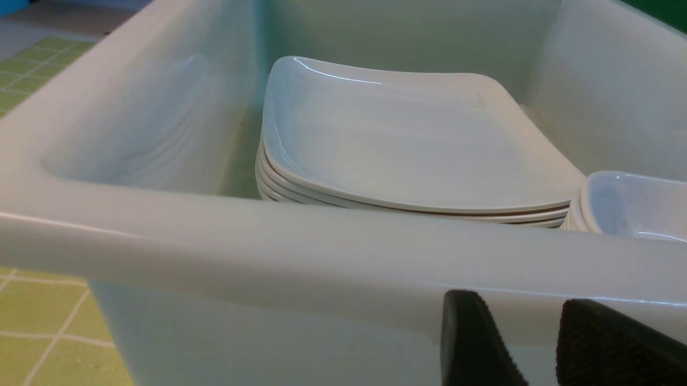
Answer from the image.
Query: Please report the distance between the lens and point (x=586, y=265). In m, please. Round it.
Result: 0.13 metres from the camera.
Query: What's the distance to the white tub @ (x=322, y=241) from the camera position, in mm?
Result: About 126 millimetres.
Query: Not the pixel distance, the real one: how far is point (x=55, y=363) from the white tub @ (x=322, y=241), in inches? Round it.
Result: Approximately 8 inches.
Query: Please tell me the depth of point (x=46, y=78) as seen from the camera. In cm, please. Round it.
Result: Roughly 50 centimetres from the viewpoint.
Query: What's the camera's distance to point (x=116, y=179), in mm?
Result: It's 187 millimetres away.
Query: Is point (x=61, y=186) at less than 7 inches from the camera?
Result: yes
